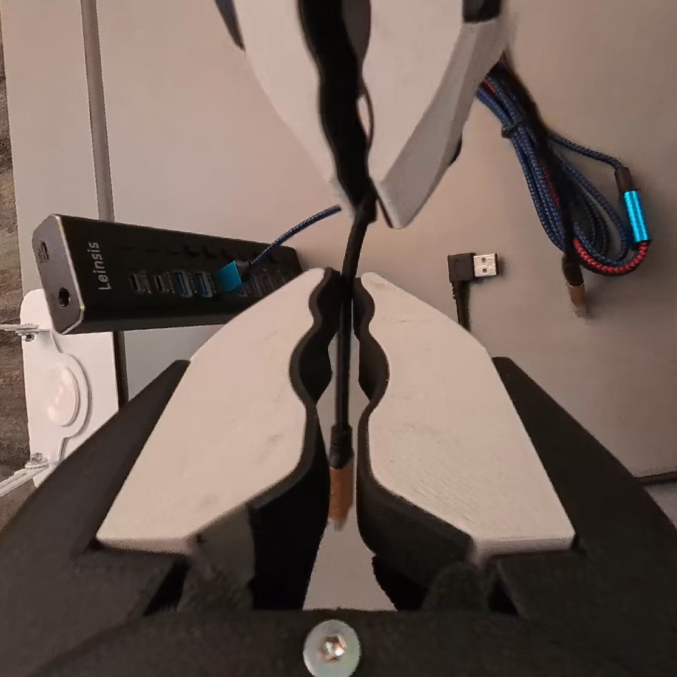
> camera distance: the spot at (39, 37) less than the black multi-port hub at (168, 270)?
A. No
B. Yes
A
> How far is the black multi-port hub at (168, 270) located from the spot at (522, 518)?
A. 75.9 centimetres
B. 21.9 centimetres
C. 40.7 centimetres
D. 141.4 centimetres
B
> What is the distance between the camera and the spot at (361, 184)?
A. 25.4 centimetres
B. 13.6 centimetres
B
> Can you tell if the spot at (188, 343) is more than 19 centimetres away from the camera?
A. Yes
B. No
A
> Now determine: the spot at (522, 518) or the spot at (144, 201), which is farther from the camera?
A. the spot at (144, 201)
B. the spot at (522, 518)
A
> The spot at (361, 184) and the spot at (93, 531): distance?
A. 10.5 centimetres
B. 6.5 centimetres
A
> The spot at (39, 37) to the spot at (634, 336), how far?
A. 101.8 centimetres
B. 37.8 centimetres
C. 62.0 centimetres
C
